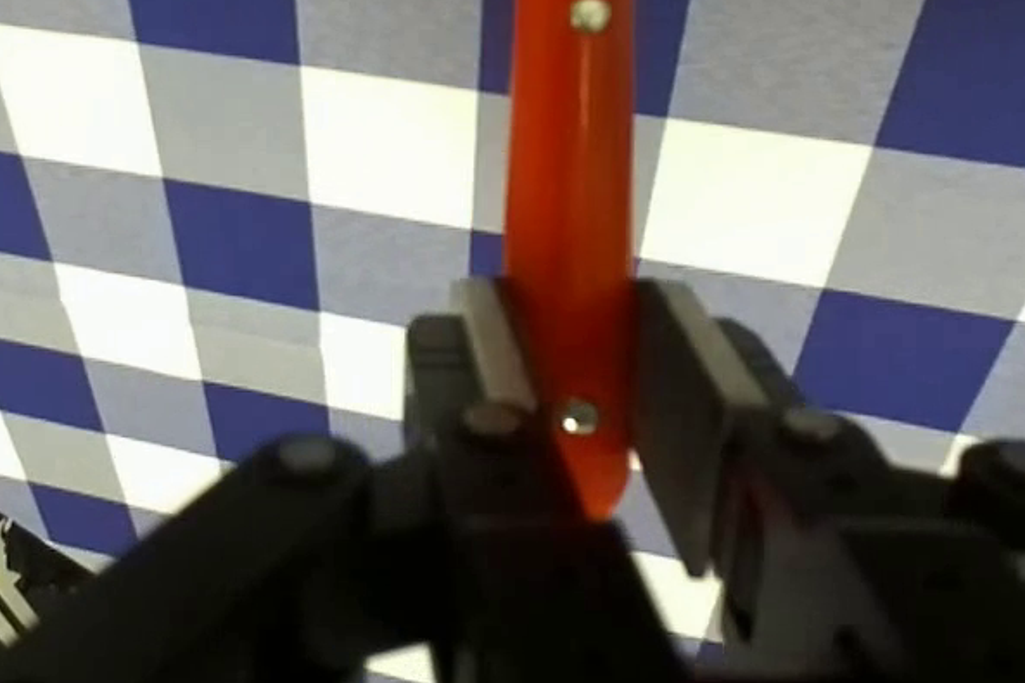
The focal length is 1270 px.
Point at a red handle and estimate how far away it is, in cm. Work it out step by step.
Position in the image: (569, 242)
Edge pixels: (509, 183), (630, 183)
Span in pixels = 630 - 509 = 121 px
True span ≈ 1.5 cm
Distance = focal length × true span / span in pixels = 1270 × 1.5 / 121 = 15.7 cm
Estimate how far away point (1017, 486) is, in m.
0.118
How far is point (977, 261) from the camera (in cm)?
27.0
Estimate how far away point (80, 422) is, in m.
0.433
